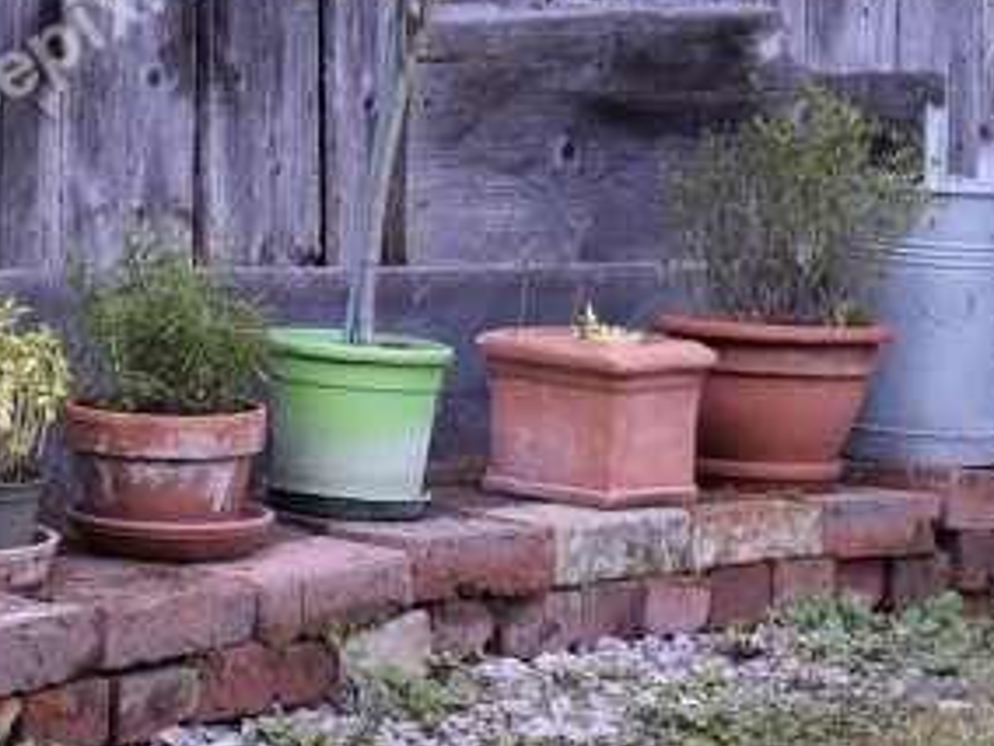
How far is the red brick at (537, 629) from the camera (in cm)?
563.3
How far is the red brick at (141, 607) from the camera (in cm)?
498.4
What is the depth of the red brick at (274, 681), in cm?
513.7
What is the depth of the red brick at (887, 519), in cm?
616.0
